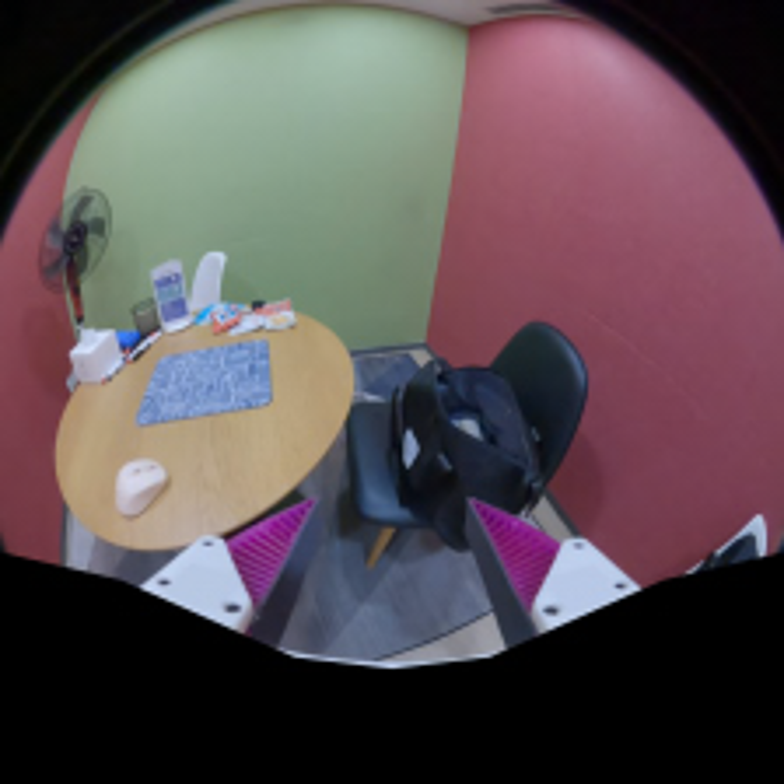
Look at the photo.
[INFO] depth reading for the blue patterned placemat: 566 mm
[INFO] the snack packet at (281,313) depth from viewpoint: 813 mm
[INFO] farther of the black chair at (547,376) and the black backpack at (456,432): The black chair
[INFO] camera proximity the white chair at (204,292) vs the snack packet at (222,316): The snack packet
